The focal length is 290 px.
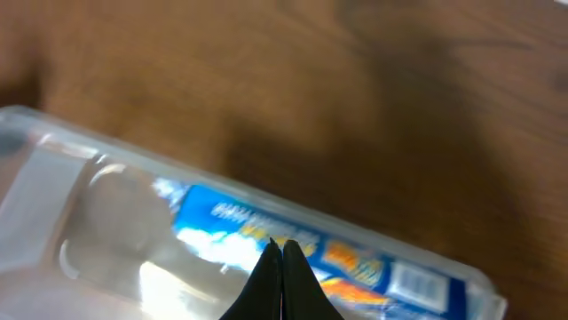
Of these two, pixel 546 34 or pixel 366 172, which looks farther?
pixel 546 34

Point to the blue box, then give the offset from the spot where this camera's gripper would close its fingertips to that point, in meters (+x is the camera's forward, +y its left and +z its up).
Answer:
(373,263), offset (0.066, -0.052, -0.024)

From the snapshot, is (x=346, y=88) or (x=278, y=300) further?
(x=346, y=88)

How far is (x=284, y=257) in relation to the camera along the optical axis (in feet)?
0.28

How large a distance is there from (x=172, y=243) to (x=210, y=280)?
0.155 ft

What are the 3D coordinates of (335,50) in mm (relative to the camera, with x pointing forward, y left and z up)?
(293, -55, 110)

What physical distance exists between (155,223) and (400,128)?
9.75 inches

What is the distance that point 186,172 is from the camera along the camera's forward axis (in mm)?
265

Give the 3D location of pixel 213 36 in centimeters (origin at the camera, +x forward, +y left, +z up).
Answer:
(28.7, 6.8, 12.2)

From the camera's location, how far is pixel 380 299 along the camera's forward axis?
159 millimetres

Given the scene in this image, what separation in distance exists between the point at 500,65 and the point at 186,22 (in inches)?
12.94

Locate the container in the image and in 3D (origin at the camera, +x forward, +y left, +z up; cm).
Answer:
[61, 169], at (25.9, 19.9, -1.0)

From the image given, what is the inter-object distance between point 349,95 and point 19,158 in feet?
1.02

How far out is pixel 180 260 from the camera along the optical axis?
253 mm

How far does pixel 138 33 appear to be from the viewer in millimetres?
283

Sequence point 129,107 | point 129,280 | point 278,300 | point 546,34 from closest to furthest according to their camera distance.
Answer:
1. point 278,300
2. point 129,280
3. point 129,107
4. point 546,34

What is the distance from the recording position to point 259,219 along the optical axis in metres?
0.17

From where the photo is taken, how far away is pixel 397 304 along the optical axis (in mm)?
158

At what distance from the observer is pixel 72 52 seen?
0.28 metres
